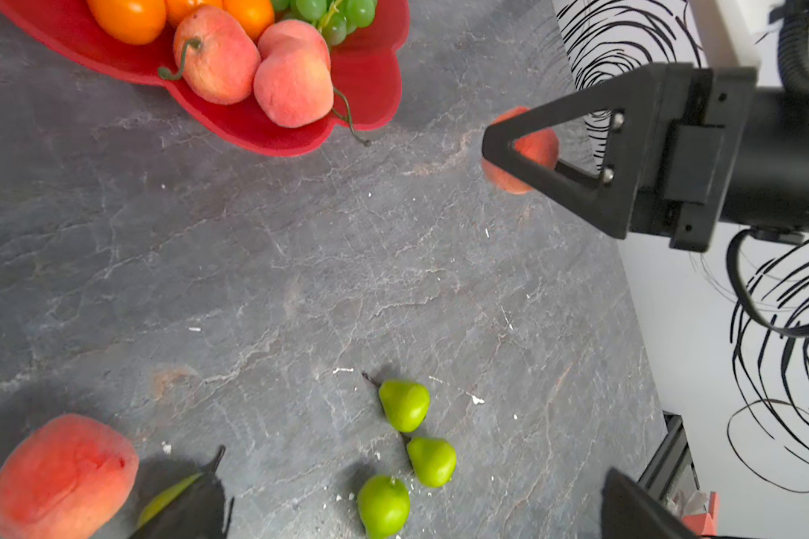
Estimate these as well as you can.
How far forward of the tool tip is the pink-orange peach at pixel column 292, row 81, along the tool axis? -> 160 millimeters
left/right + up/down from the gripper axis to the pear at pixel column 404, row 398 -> left: 4 millimeters, down: 106 millimeters
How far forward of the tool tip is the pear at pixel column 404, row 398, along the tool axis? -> 137 millimeters
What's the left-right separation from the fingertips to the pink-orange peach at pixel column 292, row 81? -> left: 59 millimeters
